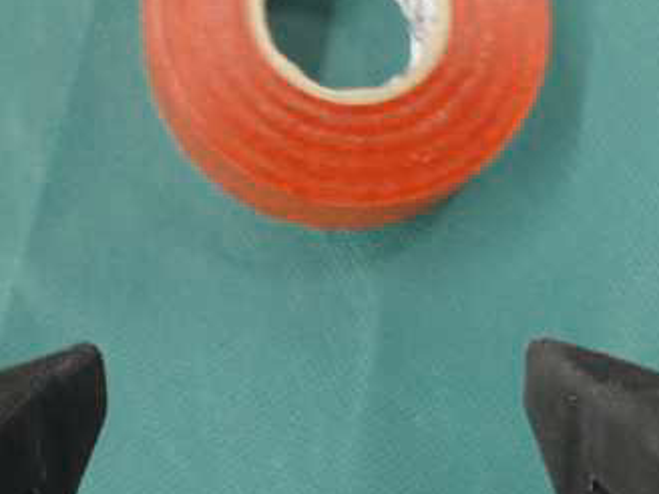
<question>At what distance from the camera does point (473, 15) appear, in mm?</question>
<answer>240 millimeters</answer>
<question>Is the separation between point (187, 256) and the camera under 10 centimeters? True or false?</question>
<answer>False</answer>
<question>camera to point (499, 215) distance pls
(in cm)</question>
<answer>25.2 centimeters</answer>
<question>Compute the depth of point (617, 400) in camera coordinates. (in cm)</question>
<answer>12.5 centimeters</answer>
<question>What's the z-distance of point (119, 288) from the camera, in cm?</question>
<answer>23.8 centimeters</answer>
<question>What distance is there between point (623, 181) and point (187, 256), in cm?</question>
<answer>8.6 centimeters</answer>
